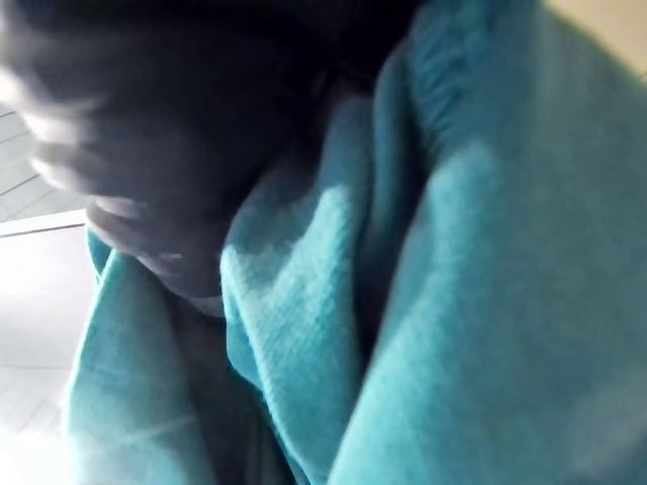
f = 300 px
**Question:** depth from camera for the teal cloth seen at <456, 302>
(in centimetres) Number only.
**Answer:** 4.0

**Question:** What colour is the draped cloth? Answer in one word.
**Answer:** Teal

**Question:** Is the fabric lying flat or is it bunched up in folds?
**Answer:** The fabric is bunched up in loose folds.

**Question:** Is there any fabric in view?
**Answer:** Yes, draped fabric fills much of the view.

